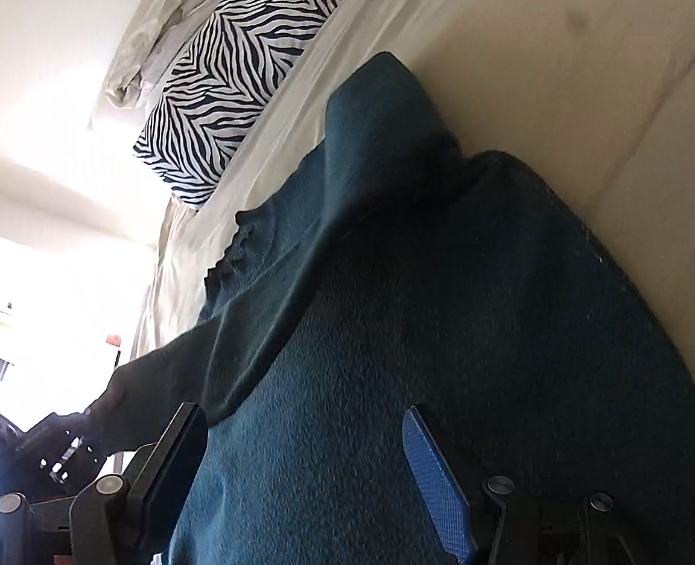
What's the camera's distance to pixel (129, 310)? 207.0 cm
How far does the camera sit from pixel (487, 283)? 13.0 cm
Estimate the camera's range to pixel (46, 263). 166.6 cm
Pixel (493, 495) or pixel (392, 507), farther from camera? Pixel (392, 507)
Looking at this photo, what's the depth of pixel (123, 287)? 194.5 cm
